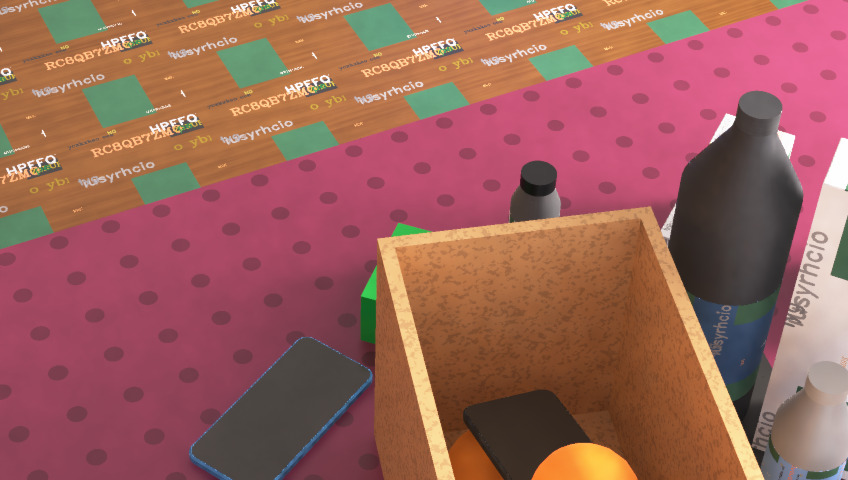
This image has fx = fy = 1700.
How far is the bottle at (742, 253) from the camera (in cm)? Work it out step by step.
True span ≈ 8.6 cm
Edges: (670, 235), (785, 265)
Span in the image = sqrt((785 - 670)^2 + (265 - 235)^2) = 119 px
Depth = focal length * true span / span in the image = 1700 * 8.6 / 119 = 122.9 cm
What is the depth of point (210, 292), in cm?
145.1
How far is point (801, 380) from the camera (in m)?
1.278
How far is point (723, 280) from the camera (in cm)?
122.9
